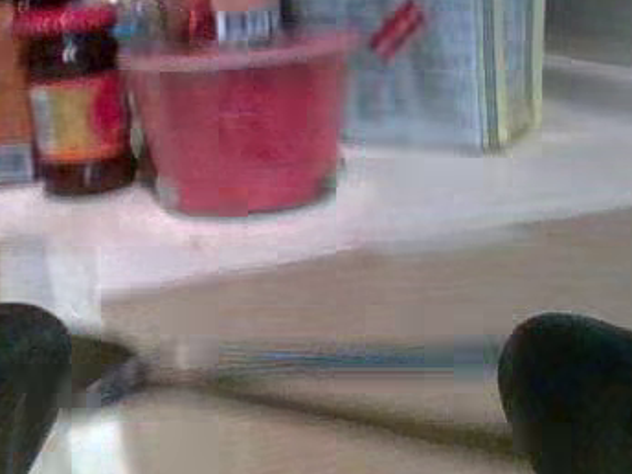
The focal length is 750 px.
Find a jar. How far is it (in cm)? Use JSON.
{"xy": [78, 100], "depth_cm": 42.0}
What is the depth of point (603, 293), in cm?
27.0
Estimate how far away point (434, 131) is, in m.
0.45
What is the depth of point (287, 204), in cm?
38.2
